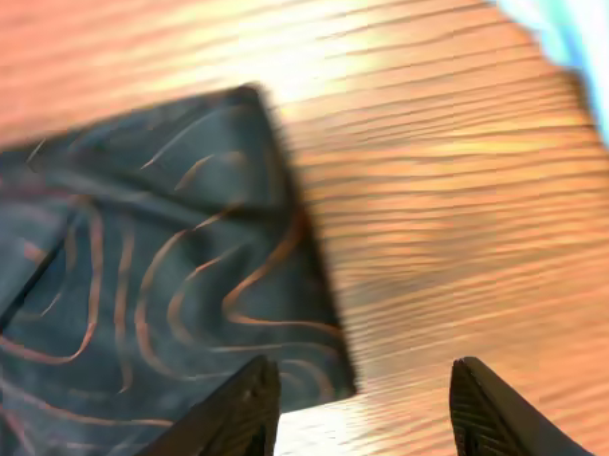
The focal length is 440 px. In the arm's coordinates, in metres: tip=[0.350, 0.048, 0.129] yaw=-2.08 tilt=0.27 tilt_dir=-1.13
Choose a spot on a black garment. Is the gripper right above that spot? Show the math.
Black garment: pixel (130, 268)
Spot straight below the gripper: (323, 232)
Error right in the picture ≈ -0.090 m
Error up in the picture ≈ -0.010 m
Picture right, in the arm's axes = (cos(yaw), sin(yaw)) = (cos(-2.08), sin(-2.08)) = (-0.487, -0.873)
Picture up, in the arm's axes = (-sin(yaw), cos(yaw)) = (0.873, -0.487)
Move = error right × picture right + error up × picture up = -0.090 × (-0.487, -0.873) + (-0.010) × (0.873, -0.487) = (0.035, 0.083) m
Target = tip + move = (0.350, 0.048) + (0.035, 0.083) = (0.385, 0.131) m
Length of the move = √(0.035² + 0.083²) = 0.090 m
Lined up (within 0.02 m)? 0.090 ≥ 0.02, so no
